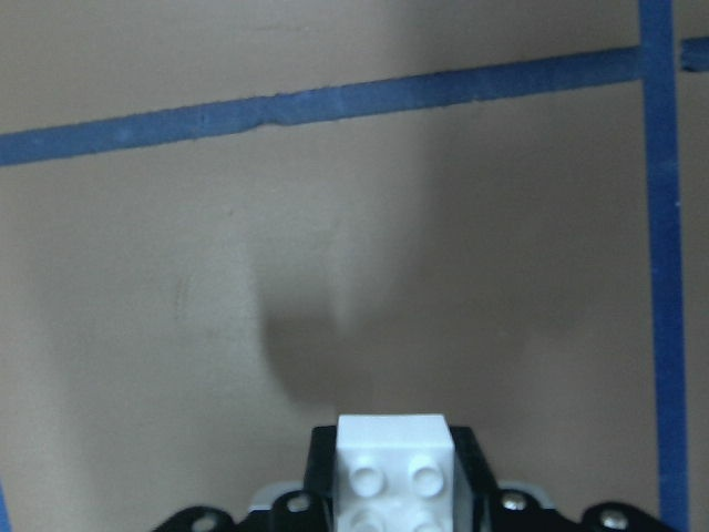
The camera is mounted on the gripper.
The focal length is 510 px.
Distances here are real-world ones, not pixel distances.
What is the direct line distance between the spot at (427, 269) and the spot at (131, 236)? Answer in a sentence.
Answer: The 3D distance between the spot at (427, 269) and the spot at (131, 236) comes to 11.0cm.
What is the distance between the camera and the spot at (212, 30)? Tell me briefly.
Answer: The scene depth at the spot at (212, 30) is 18.0cm.
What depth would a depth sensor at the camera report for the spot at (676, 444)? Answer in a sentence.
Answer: The camera sees the spot at (676, 444) at a depth of 19.2cm.
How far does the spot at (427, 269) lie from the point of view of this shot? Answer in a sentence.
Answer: In this image, the depth of the spot at (427, 269) is roughly 18.6cm.
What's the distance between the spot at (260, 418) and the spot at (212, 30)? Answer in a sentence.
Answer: The straight-line distance between the spot at (260, 418) and the spot at (212, 30) is 14.4cm.
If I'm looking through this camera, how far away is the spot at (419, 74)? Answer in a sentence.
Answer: The camera sees the spot at (419, 74) at a depth of 17.7cm.
